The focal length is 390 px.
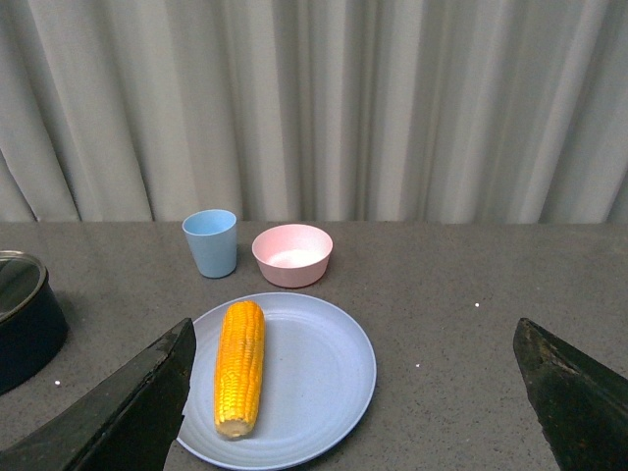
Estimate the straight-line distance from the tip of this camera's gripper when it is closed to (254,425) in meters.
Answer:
0.32

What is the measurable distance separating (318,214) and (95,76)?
44.1 centimetres

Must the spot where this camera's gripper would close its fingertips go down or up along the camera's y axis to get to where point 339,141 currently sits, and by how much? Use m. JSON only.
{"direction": "up", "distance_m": 0.193}

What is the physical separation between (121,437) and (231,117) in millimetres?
666

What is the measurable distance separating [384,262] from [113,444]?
1.894 feet

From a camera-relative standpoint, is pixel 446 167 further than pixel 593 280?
Yes

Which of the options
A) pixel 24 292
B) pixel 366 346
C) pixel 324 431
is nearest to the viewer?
pixel 324 431

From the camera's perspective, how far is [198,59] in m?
0.60

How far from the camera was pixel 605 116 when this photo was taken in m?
0.63

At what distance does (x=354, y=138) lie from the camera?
2.259ft

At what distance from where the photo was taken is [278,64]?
0.61 meters

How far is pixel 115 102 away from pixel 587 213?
0.86 metres

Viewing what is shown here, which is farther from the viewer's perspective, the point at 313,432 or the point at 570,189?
the point at 570,189

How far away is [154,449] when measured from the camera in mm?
80

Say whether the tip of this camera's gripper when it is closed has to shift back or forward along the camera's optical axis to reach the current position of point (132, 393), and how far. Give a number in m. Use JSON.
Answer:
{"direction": "back", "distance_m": 0.029}

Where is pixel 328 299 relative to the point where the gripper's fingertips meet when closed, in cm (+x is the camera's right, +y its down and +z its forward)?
(1.1, 6.0, 44.3)

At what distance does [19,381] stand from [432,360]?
461 mm

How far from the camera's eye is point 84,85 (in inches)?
24.12

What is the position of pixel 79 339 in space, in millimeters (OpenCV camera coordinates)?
(-295, 125, 488)

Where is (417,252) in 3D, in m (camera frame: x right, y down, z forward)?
(0.171, 0.021, 0.648)

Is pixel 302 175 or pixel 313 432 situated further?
pixel 302 175

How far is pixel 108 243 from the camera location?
691 mm

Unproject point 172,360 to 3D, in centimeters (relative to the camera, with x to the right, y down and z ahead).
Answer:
(-3.1, 2.6, 8.4)

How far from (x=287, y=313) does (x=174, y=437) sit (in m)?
0.41

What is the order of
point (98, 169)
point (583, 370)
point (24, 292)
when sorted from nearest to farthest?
point (583, 370)
point (24, 292)
point (98, 169)

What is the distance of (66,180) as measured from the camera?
743mm

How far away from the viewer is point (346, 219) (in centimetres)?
76.2
